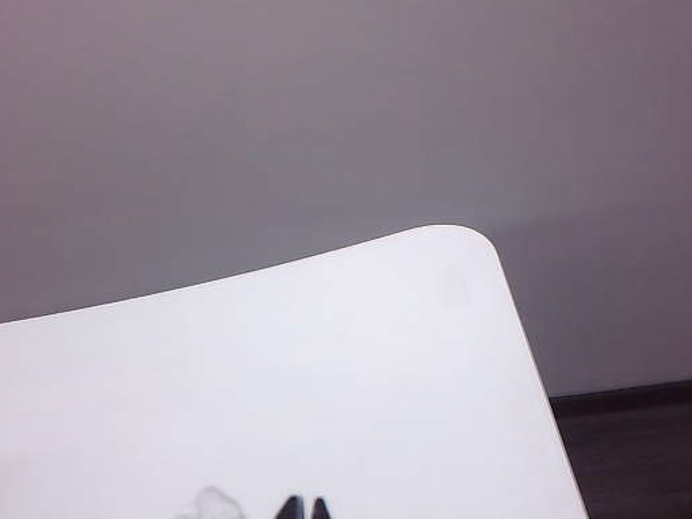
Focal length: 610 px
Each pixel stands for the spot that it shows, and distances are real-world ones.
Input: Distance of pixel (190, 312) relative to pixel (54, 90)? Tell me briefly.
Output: 17.1 in
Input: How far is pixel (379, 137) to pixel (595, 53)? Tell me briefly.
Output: Estimated: 10.4 in.
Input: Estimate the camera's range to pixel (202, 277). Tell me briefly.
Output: About 37.2 in.
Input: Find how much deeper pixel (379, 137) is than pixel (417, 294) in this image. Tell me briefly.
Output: That's about 13.4 in.
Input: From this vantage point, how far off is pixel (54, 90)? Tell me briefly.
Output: Maybe 29.7 in.
